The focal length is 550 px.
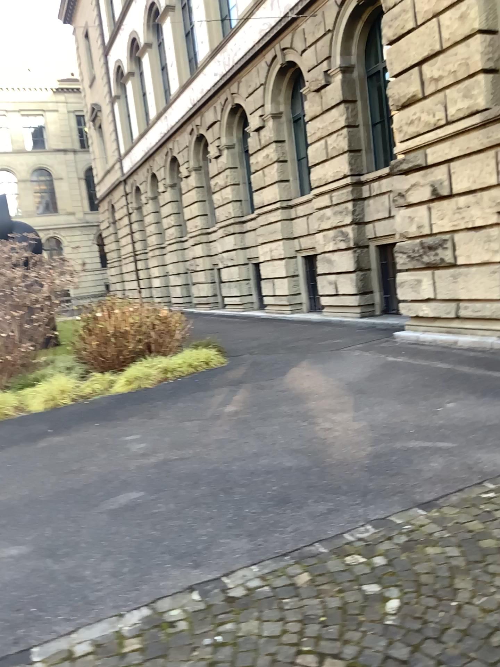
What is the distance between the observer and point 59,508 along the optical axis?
13.4 feet

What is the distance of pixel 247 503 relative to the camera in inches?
147

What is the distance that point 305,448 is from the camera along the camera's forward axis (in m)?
4.66

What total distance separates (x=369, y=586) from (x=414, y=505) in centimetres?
90

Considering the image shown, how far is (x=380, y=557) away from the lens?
9.39 feet

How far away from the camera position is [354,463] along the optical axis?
4176mm

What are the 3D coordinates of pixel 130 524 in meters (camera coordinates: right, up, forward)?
(-0.79, -1.31, 3.65)

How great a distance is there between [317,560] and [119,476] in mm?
2210

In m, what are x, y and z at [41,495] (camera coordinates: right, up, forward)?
(-1.67, -1.36, 4.43)

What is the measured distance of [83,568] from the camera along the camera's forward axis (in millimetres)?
3104

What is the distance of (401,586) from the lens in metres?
2.59

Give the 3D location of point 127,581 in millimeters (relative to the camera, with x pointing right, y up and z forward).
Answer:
(-645, -1355, 2916)

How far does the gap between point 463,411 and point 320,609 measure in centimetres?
303

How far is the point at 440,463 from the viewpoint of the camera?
3.96 m

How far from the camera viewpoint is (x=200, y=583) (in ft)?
9.27
